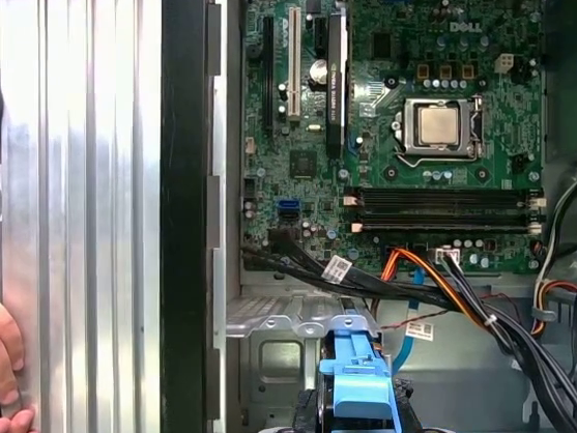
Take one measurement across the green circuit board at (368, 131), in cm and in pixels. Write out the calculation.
Physical size ~ 24.4 cm
Edge pixels: (244, 130), (542, 133)
Size in pixels = sqrt((542 - 244)**2 + (133 - 130)**2) = 298 px
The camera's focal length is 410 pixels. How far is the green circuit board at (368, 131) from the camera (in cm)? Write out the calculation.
Distance from the camera = focal length * physical size / size in pixels = 410 * 24.4 / 298 = 33.6 cm
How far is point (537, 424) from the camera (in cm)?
34.8
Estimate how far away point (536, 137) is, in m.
0.34
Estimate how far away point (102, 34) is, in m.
0.35
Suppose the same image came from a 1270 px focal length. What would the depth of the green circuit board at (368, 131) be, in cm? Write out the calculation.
Distance from the camera = focal length * physical size / size in pixels = 1270 * 24.4 / 298 = 104.0 cm
